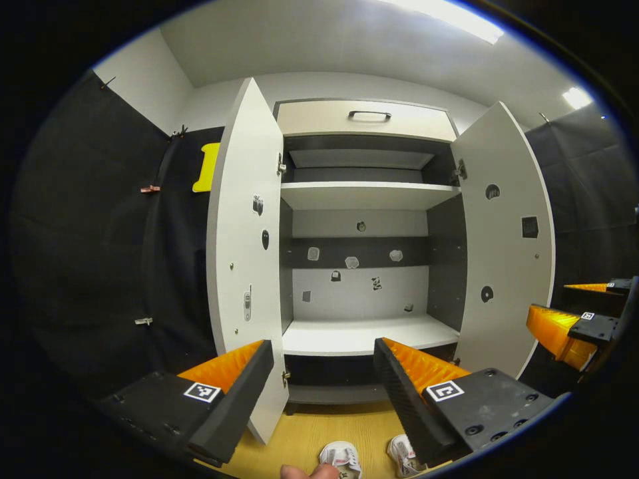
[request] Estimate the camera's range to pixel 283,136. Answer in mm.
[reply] The distance between the lens and pixel 283,136 is 520 mm.
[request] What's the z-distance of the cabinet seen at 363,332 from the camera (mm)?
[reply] The cabinet seen at 363,332 is at a depth of 559 mm.
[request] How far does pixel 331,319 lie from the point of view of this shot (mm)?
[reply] Relative to the camera, pixel 331,319 sits at a depth of 698 mm.
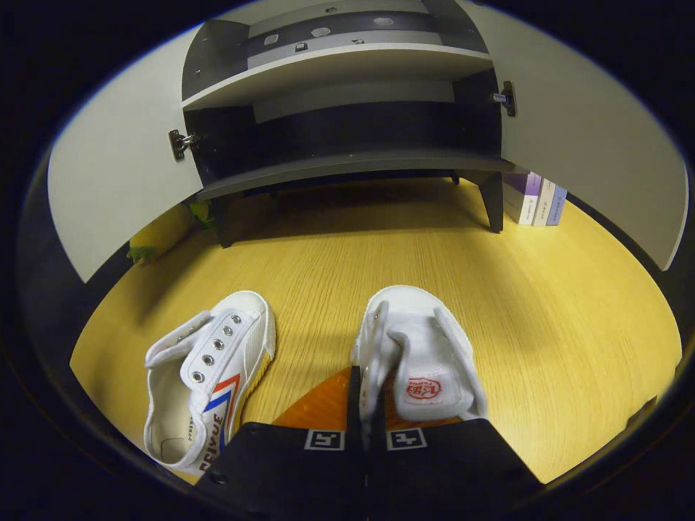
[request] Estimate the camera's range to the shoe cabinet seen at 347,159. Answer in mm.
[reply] The distance between the lens and the shoe cabinet seen at 347,159 is 286 mm.
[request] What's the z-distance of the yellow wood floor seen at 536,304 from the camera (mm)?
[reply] The yellow wood floor seen at 536,304 is at a depth of 185 mm.
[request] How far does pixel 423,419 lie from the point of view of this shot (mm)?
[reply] Relative to the camera, pixel 423,419 sits at a depth of 75 mm.
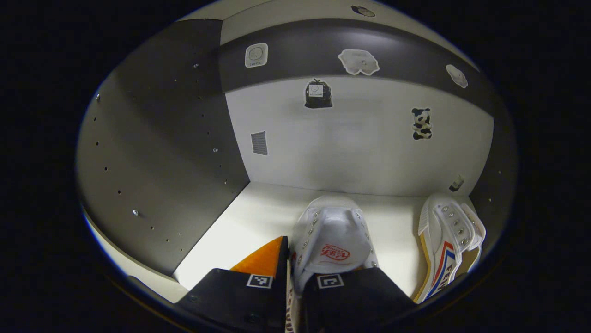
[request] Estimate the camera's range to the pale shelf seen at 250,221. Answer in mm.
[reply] The distance between the lens and the pale shelf seen at 250,221 is 218 mm.
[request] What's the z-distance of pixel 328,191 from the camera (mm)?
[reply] Pixel 328,191 is at a depth of 246 mm.
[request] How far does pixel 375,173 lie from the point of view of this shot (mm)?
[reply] Relative to the camera, pixel 375,173 sits at a depth of 195 mm.
